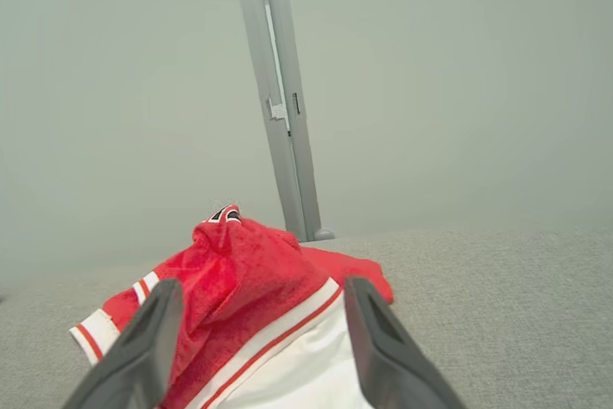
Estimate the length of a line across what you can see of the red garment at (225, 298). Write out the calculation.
Actual span ≈ 9.5 cm
Edge pixels: (190, 246), (266, 360)
Span in pixels = √((266 − 190)² + (360 − 246)²) = 137 px
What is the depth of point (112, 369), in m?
0.079
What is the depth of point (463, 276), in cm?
35.5
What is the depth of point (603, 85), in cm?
61.3
